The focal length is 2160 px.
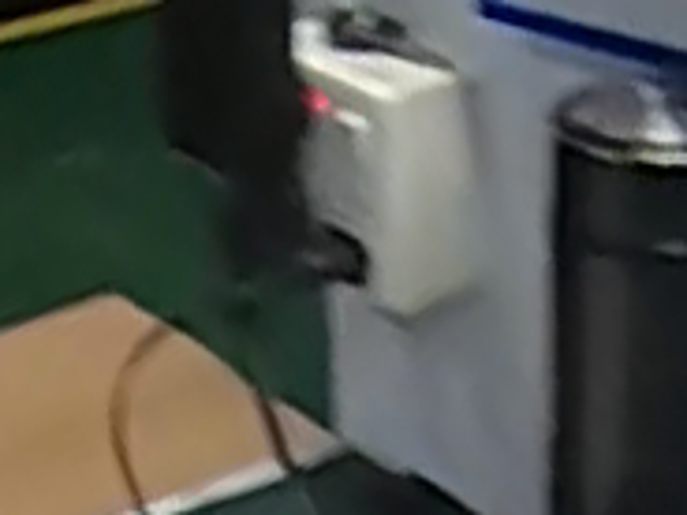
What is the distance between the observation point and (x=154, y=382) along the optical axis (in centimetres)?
117.7

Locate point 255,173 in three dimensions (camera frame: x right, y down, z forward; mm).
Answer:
(-33, -32, 819)

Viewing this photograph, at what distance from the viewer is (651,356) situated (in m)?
0.685

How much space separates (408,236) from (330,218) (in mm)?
30

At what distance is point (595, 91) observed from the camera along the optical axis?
671 millimetres

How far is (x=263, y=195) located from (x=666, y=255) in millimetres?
222

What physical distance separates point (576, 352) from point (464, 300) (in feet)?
0.391

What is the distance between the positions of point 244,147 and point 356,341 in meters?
0.238

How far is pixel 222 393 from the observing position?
1188 mm

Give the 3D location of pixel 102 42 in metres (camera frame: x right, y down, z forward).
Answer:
(-0.319, -0.285, 2.854)

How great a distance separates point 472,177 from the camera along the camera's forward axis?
2.570ft

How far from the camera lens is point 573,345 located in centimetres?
69.3

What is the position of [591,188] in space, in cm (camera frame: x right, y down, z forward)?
(7.4, -2.1, 65.5)

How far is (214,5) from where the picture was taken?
754 mm

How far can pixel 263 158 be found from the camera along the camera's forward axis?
0.814 m

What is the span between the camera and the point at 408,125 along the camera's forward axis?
2.527ft
